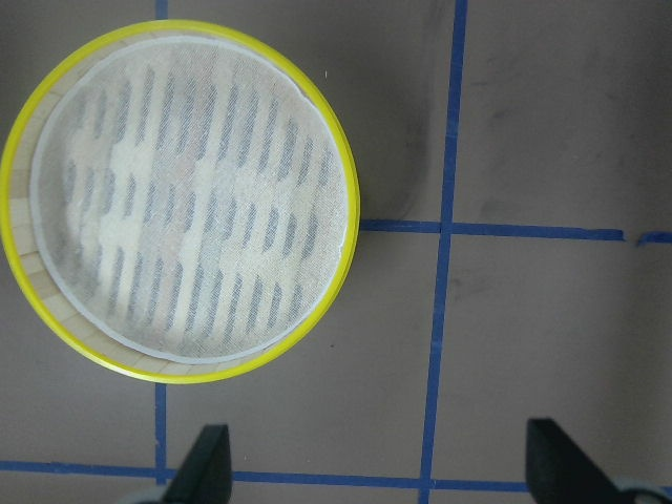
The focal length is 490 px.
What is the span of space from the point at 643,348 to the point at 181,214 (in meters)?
0.40

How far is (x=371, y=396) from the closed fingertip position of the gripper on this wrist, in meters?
0.29

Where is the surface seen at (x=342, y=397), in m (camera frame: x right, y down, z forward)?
(0.000, 0.134, 0.436)

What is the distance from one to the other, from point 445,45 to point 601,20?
0.414 feet

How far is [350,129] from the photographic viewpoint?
40.0 cm

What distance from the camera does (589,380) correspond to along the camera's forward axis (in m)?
0.43

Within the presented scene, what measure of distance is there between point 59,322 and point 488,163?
34.6 centimetres

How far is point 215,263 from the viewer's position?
33.0 centimetres

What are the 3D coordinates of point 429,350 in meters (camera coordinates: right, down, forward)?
(0.077, 0.090, 0.429)

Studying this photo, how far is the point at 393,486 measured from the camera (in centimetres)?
44.9

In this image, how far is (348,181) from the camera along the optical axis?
0.974 ft

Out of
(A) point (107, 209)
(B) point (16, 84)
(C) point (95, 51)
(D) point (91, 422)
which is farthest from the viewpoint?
(D) point (91, 422)

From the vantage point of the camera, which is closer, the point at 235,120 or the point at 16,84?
the point at 235,120

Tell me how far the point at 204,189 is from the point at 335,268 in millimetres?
103

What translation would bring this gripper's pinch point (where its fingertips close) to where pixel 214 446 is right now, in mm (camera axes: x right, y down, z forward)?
(-45, -7, -31)

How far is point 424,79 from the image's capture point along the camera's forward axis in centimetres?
39.5

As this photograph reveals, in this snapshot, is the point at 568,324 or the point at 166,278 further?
the point at 568,324

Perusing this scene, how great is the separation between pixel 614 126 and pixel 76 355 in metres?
0.50

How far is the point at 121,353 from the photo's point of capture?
1.105 ft

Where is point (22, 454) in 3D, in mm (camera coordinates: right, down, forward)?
(-296, 190, 446)

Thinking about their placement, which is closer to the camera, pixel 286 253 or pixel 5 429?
pixel 286 253

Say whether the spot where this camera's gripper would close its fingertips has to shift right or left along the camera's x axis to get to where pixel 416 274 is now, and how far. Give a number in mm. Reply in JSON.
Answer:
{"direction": "right", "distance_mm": 53}

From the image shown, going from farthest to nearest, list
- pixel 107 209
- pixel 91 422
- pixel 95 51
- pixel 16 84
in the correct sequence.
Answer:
pixel 91 422
pixel 16 84
pixel 107 209
pixel 95 51

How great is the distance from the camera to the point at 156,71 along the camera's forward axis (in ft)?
1.00

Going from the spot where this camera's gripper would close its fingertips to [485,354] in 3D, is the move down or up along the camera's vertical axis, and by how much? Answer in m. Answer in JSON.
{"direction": "down", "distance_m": 0.034}

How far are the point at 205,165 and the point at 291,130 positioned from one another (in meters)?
0.06

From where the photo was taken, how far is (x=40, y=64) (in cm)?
39.4
